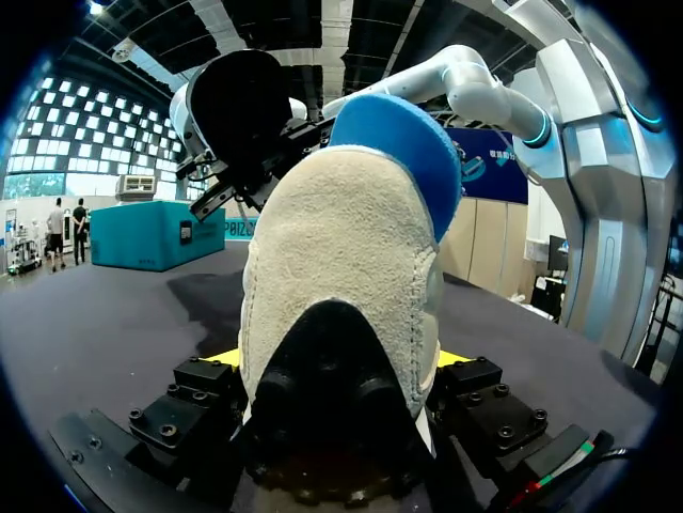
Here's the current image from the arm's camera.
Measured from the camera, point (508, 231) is 206.6 cm away.
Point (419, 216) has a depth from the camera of 6.5 cm.
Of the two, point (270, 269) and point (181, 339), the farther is point (181, 339).
